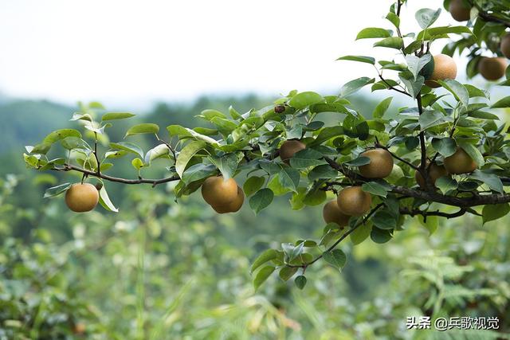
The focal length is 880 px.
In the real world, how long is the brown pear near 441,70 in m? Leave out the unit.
0.08
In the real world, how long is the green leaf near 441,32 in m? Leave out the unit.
0.12
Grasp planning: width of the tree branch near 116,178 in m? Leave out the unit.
0.01
